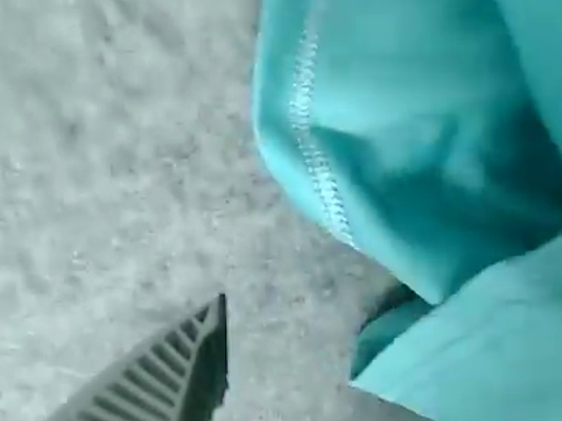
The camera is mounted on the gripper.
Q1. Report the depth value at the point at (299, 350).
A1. Approximately 20.1 centimetres.

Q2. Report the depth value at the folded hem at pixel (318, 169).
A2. Approximately 16.4 centimetres.

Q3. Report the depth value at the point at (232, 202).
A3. Approximately 17.7 centimetres.

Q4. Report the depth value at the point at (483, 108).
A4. Approximately 16.3 centimetres.

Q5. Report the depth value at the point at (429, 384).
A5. Approximately 18.8 centimetres.

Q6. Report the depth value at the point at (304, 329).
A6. Approximately 19.7 centimetres.

